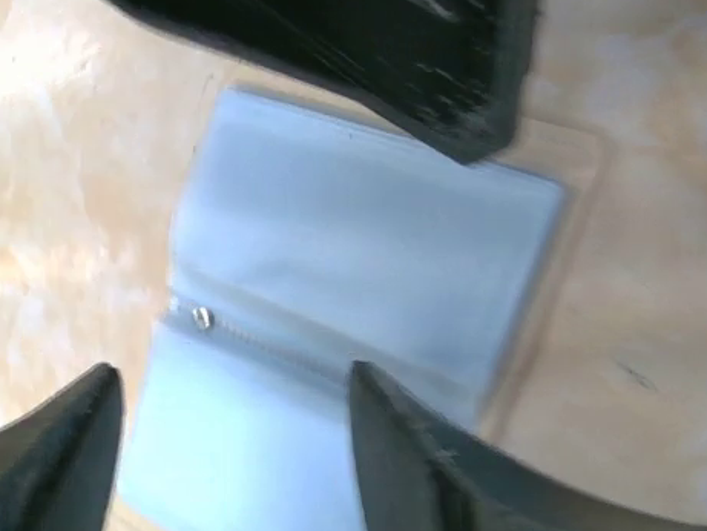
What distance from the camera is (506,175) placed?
170 millimetres

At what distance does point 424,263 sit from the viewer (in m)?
0.18

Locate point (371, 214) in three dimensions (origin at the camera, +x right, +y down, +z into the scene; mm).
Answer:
(4, -14, 182)

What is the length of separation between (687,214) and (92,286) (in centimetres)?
17.2

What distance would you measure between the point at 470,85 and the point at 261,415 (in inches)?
4.82

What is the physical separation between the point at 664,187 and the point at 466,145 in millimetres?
61

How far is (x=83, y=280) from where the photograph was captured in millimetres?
217

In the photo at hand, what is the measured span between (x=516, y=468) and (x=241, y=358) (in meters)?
0.12

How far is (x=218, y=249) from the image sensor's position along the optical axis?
199 mm

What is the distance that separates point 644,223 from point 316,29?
0.09 m

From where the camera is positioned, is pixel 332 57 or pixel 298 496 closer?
pixel 332 57

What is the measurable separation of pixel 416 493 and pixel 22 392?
0.19 m

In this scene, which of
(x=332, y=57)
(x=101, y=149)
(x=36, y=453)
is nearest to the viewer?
(x=36, y=453)

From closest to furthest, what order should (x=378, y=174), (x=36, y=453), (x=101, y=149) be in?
(x=36, y=453) → (x=378, y=174) → (x=101, y=149)

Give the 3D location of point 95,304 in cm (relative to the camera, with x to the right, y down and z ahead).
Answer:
(-8.8, 1.3, 21.6)

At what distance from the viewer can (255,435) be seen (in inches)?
7.80

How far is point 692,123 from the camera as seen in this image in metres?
0.16

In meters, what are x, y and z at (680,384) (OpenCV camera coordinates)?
(0.073, 0.027, 0.161)

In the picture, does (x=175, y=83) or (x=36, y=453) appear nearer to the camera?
(x=36, y=453)

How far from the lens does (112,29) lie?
0.21 metres

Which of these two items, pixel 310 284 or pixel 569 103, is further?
pixel 310 284

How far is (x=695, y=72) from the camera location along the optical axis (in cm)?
15.7

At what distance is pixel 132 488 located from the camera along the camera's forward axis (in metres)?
0.21
